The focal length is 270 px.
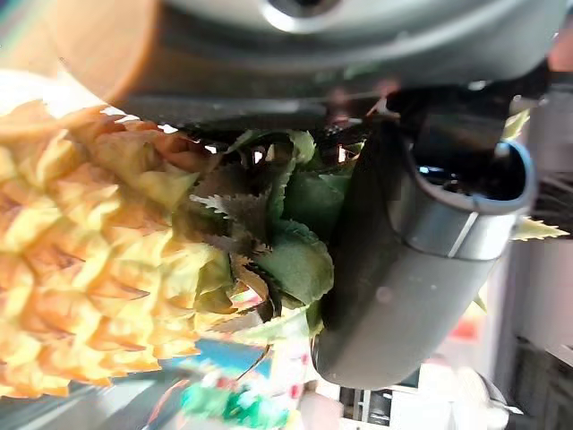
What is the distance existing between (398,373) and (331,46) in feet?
0.28

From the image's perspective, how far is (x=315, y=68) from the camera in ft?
0.14

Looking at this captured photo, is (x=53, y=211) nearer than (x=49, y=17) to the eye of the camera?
No

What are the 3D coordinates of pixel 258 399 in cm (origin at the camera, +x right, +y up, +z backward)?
(-8.2, -35.0, -54.8)

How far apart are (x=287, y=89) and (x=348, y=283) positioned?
0.05 m

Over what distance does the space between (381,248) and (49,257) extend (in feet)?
0.29

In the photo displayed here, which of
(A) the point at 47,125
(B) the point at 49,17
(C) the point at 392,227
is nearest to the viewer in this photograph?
(B) the point at 49,17

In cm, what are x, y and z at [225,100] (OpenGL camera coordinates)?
(-1.4, 2.4, -5.1)

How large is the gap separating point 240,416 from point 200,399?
88 mm

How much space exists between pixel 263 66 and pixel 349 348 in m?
0.07

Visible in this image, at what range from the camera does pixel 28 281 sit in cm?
7.4

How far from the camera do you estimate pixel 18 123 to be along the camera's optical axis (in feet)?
0.29

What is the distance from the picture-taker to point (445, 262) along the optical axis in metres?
0.06

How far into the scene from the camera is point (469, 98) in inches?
1.90

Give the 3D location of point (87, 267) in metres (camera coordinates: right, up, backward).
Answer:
(-0.060, -0.012, -0.077)

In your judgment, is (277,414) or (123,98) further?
(277,414)

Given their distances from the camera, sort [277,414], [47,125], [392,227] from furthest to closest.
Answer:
[277,414], [47,125], [392,227]

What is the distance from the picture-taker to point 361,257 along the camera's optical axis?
0.07m

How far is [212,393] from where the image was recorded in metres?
0.56

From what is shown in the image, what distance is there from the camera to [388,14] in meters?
0.04

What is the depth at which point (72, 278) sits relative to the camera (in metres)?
0.08

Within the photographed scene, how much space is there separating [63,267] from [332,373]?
8.5 cm

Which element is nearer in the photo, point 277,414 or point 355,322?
point 355,322
